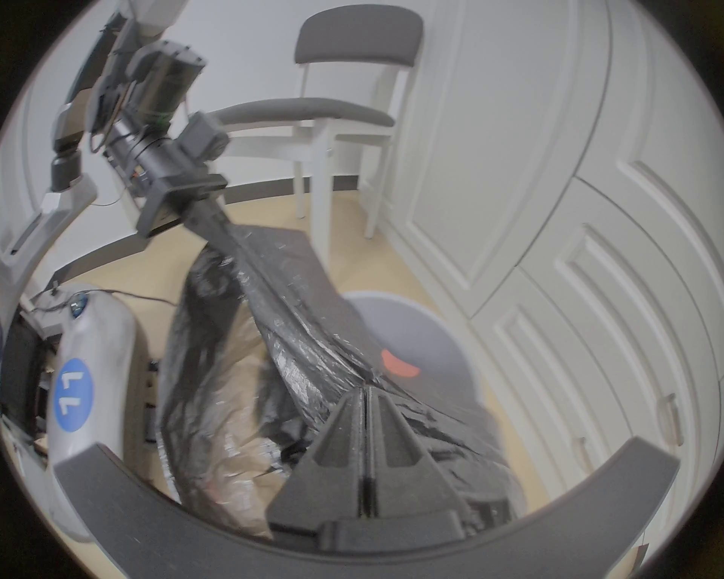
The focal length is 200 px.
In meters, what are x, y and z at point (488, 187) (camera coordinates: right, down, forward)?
(0.250, -0.203, 0.318)

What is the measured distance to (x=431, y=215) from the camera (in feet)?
1.617

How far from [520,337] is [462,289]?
175mm

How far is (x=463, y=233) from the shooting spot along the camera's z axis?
1.342ft

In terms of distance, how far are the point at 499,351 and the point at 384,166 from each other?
1.964 feet

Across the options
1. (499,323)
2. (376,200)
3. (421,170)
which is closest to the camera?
(499,323)

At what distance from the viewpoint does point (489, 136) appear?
10.82 inches

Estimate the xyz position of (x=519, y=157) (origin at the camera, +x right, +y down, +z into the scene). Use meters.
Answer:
(0.272, -0.229, 0.239)

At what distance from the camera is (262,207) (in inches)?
33.72

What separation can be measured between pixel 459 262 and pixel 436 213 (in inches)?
5.67

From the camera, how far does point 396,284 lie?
608 mm

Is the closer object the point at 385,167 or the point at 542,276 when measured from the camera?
the point at 542,276

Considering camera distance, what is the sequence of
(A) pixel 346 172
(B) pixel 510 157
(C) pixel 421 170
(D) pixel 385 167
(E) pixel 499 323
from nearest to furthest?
(B) pixel 510 157, (E) pixel 499 323, (C) pixel 421 170, (D) pixel 385 167, (A) pixel 346 172

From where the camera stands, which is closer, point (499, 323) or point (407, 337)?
point (407, 337)

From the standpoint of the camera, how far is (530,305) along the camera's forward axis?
0.285 meters

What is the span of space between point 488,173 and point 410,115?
33.1 cm

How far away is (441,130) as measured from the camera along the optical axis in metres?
0.374

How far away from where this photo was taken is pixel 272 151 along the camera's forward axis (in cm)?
26.8

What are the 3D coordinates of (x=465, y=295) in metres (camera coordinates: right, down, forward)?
(0.250, 0.013, 0.436)

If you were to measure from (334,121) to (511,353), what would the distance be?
0.519m

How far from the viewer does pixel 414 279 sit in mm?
632

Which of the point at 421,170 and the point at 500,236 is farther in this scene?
the point at 421,170
